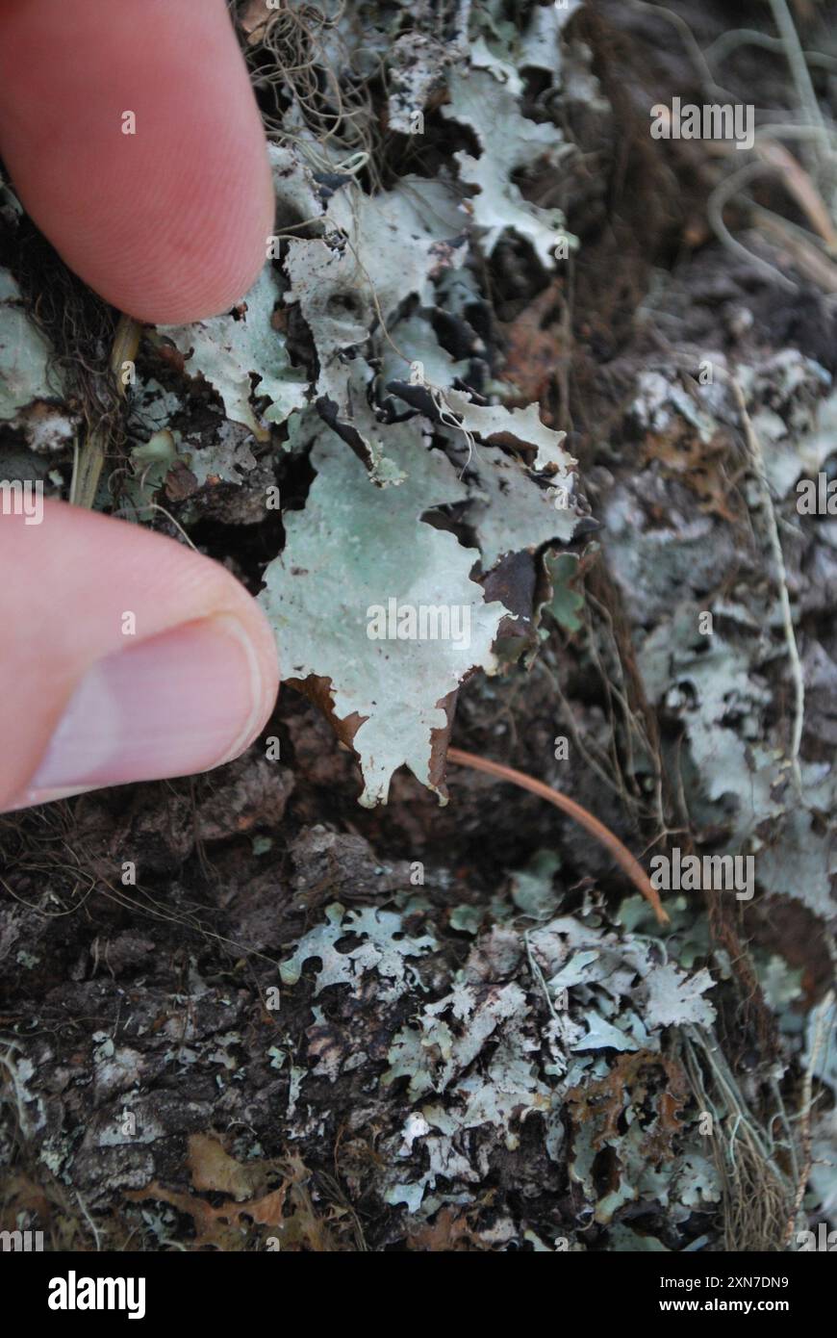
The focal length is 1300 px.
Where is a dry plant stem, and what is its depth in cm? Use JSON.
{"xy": [778, 573], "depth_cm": 8.8}
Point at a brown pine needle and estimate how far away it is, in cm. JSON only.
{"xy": [573, 812], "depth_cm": 8.6}
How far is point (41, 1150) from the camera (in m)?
0.07
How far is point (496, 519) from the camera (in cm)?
7.8
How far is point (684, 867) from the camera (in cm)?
8.6
